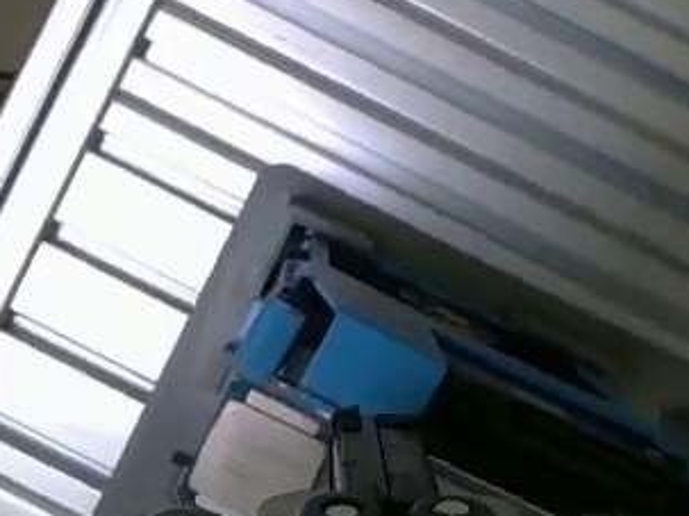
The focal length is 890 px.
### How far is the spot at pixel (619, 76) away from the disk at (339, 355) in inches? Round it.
8

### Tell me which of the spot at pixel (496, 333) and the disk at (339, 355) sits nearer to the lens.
disk at (339, 355)

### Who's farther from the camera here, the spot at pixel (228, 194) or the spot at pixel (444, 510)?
spot at pixel (228, 194)

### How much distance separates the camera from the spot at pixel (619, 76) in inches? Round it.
13

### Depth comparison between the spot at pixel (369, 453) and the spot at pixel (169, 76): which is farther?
spot at pixel (169, 76)

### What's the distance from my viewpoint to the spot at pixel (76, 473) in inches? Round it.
14

